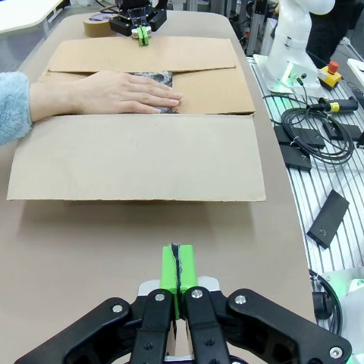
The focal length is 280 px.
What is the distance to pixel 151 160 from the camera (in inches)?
13.27

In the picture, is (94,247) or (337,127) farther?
(337,127)

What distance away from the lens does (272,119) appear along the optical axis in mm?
759

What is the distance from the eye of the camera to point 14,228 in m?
0.356

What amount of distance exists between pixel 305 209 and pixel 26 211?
575 millimetres

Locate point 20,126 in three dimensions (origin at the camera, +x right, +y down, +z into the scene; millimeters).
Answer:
(-215, -76, 317)

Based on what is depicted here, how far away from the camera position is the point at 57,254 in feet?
1.126

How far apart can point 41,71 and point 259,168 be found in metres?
0.588

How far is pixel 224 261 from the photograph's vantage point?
360mm

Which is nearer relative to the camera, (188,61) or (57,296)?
(57,296)

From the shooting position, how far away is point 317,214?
59.6 centimetres

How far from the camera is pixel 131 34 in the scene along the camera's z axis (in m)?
0.495

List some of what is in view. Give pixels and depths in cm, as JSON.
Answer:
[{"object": "clocks", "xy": [154, 76], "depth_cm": 42.9}]

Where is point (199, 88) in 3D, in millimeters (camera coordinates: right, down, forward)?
(29, -148, 419)

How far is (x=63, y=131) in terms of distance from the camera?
34.4 cm

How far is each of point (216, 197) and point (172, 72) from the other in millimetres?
245

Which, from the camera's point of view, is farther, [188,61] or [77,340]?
[188,61]

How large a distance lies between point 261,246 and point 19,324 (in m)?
0.353
